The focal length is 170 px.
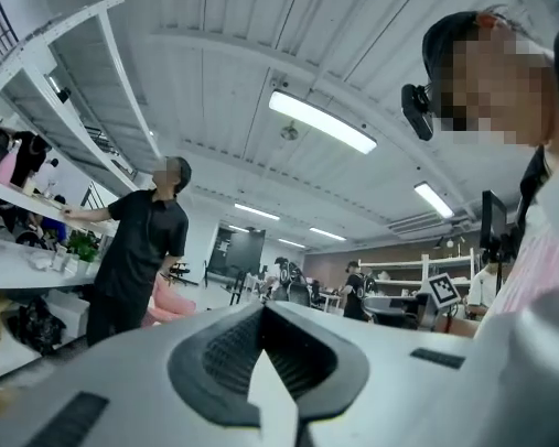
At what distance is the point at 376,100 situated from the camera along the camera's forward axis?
137.0cm

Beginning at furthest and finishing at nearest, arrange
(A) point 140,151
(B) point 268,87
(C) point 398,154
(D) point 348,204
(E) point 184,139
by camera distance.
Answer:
(D) point 348,204 > (E) point 184,139 > (C) point 398,154 > (B) point 268,87 > (A) point 140,151

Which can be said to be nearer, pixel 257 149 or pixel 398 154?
pixel 398 154

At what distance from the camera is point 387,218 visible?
3821 mm

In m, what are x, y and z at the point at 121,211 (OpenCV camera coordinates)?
(-0.957, -0.070, 0.748)

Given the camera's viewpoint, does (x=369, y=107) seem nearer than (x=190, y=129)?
Yes

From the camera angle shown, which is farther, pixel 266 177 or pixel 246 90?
pixel 266 177

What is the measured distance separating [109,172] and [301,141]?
220.5 centimetres

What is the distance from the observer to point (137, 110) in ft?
2.488

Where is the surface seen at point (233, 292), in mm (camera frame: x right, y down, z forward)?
(-781, 1198, 2651)

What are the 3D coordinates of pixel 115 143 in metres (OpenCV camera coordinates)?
(-1.652, -0.831, 1.104)

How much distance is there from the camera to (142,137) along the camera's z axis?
3.341 feet

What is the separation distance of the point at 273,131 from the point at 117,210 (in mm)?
2050

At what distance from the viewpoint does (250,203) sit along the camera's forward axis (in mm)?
4681

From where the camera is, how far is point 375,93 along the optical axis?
1294mm

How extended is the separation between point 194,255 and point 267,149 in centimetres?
403.6

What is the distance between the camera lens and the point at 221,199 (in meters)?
4.452

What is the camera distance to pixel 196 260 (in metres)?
4.755

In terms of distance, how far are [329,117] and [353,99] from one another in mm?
290

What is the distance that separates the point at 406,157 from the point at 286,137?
1.735 m

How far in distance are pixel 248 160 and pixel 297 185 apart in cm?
102.1

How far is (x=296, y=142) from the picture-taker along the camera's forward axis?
2.234 meters

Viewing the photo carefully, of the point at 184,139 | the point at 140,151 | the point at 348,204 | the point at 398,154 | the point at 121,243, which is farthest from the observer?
the point at 348,204
